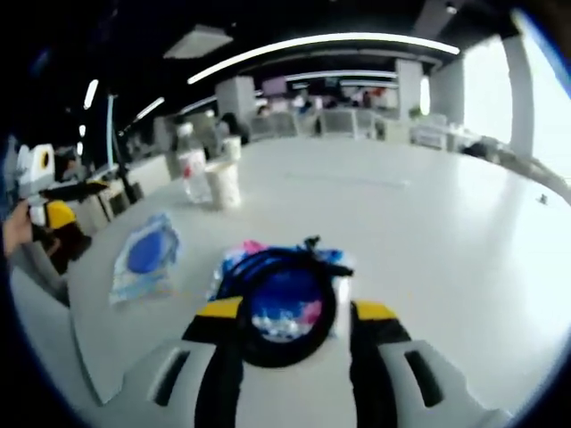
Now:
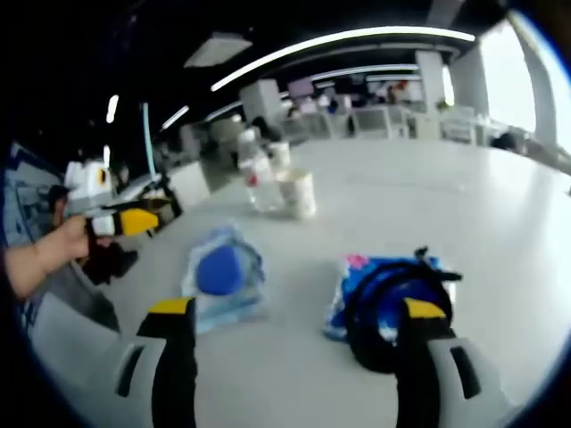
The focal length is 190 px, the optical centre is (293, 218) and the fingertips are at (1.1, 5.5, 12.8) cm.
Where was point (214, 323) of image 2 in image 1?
[128, 296]
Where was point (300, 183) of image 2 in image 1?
[222, 175]
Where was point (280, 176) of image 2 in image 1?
[207, 168]
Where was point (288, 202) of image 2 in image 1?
[213, 193]
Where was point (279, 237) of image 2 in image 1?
[201, 224]
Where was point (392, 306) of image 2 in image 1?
[267, 293]
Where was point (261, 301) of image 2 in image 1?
[167, 279]
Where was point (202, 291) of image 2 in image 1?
[129, 269]
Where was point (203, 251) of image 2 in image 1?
[138, 235]
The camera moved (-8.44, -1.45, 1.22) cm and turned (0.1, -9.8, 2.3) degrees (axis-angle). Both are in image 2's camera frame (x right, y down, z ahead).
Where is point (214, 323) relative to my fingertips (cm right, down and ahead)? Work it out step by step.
Match in image 1: (128, 296)
Lens distortion: too large to triangulate
Estimated depth ≈ 17.6 cm
Right of the camera ≈ -8.8 cm
Down from the camera ≈ 11.7 cm
From the fingertips = (right, down, depth) − fingertips = (-8.8, 11.7, 17.6) − (1.1, 5.5, 12.8) = (-9.9, 6.2, 4.8) cm
Is that point where the fingertips would close? no
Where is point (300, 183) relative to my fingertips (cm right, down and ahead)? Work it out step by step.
Match in image 1: (222, 175)
Lens distortion: too large to triangulate
Estimated depth ≈ 30.7 cm
Right of the camera = (x − centre x) × depth / focal length = (300 − 293) × 30.7 / 190 = 1.1 cm
Down from the camera = (y − centre y) × depth / focal length = (183 − 218) × 30.7 / 190 = -5.7 cm
From the fingertips = (right, down, depth) − fingertips = (1.1, -5.7, 30.7) − (1.1, 5.5, 12.8) = (0.0, -11.2, 17.9) cm
Is that point where the fingertips would close? no
